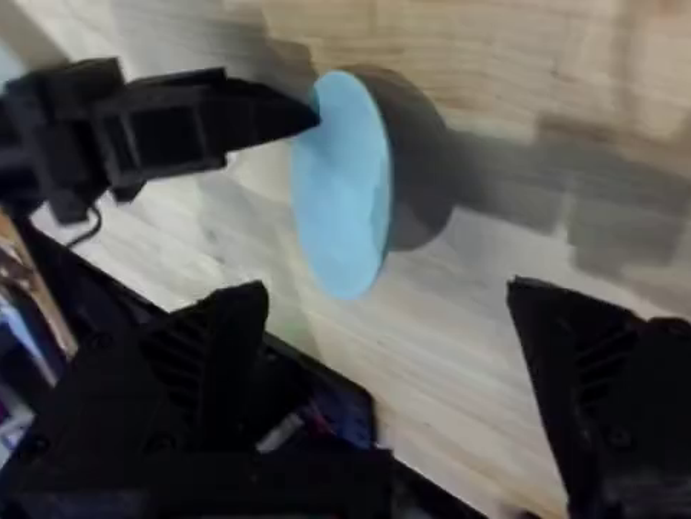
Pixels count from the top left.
Estimate depth: the spot at [494, 431]. A rough figure will do. Answer: 335 mm
Give me the depth of the spot at [399, 176]. A rough figure will do. Answer: 277 mm
Estimate the distance from the camera to the spot at [458, 365]. A rough figure will do. Answer: 325 mm
